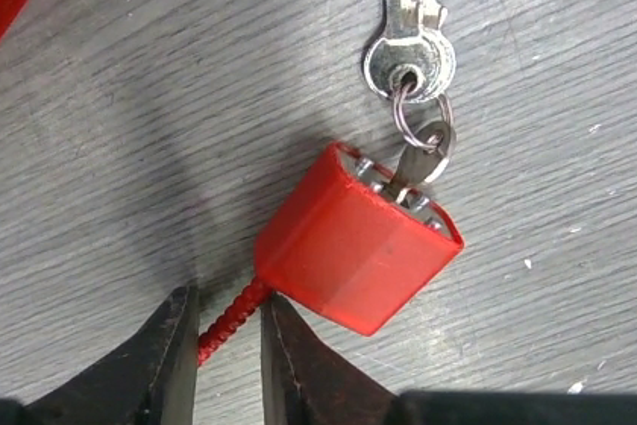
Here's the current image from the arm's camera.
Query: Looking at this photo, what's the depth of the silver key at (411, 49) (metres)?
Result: Somewhere near 0.117 m.
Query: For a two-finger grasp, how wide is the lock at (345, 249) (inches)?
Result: roughly 1.3 in
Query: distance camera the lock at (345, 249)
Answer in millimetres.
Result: Roughly 118 mm from the viewpoint.
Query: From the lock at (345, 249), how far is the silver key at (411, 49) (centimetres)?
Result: About 4.2 cm.
